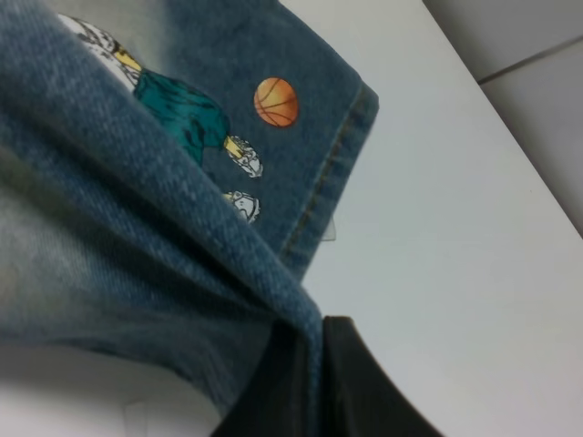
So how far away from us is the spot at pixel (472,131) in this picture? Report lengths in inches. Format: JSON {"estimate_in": 15.1}
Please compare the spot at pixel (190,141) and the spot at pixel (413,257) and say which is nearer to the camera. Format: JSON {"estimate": "spot at pixel (190,141)"}
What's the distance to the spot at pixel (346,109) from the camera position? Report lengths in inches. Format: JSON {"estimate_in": 12.6}
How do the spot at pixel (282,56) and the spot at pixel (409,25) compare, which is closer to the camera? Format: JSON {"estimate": "spot at pixel (282,56)"}
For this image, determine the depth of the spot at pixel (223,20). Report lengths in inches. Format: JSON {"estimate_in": 11.5}
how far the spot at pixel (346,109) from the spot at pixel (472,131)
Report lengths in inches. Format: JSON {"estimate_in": 4.4}
